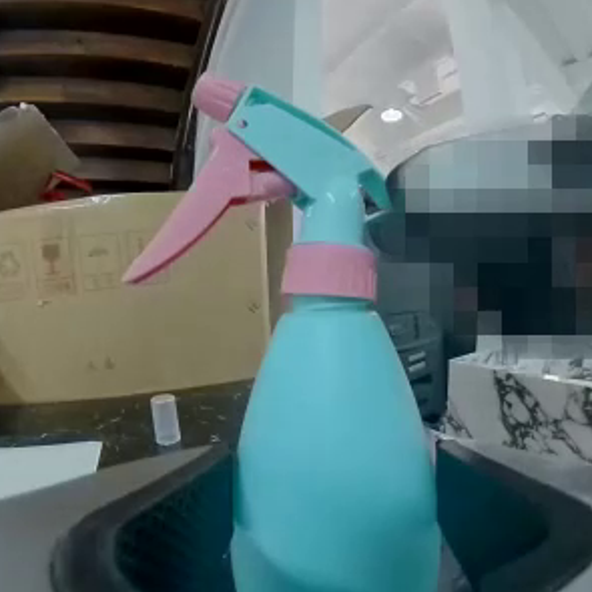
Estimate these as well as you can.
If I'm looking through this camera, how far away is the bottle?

69 mm.

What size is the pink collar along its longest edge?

26 mm.

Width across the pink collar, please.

14 mm.

